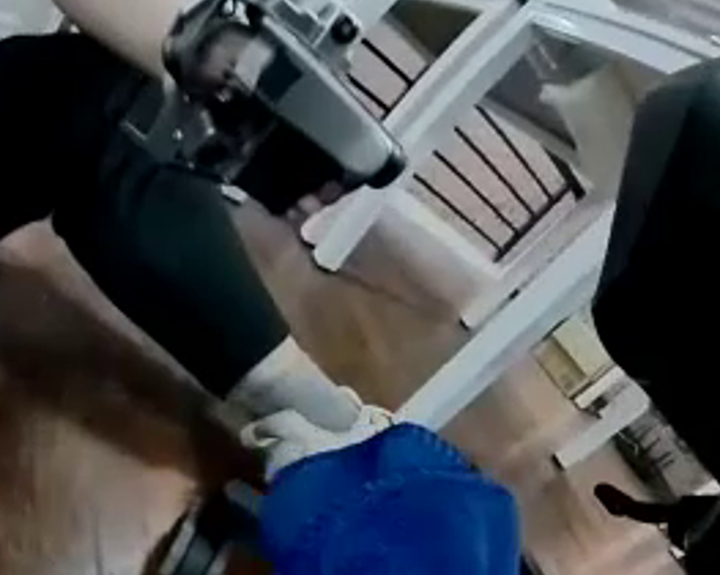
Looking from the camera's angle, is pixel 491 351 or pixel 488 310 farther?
pixel 488 310

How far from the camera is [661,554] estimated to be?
1.14 metres

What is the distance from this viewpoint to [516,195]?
9.274 feet

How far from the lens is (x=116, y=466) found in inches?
13.25

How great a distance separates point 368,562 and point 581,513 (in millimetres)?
1179

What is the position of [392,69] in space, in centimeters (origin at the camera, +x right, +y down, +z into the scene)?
(14.8, -113.1, 214.8)

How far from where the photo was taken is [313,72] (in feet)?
0.62

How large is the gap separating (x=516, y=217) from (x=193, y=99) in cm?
299.0

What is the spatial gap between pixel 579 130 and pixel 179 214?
0.82m

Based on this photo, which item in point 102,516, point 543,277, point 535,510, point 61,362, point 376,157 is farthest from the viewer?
point 535,510

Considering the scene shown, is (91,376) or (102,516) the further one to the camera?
(91,376)

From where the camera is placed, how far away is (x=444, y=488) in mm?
102

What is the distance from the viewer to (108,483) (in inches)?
12.52

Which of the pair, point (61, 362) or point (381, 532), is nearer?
point (381, 532)

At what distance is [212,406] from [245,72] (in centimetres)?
38.2

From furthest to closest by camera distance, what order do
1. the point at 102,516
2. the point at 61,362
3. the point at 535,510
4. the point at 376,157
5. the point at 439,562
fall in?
1. the point at 535,510
2. the point at 61,362
3. the point at 102,516
4. the point at 376,157
5. the point at 439,562

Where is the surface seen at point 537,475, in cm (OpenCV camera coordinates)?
(46.3, 46.8, 92.3)

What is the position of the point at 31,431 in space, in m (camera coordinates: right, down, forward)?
(-0.301, 0.108, 0.311)

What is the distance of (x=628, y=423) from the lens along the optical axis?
0.96 meters

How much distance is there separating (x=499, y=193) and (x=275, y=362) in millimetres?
2707

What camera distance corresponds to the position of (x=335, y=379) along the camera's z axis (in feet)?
2.25

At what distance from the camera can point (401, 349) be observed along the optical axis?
0.96 meters

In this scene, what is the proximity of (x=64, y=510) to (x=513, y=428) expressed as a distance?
1.07 meters
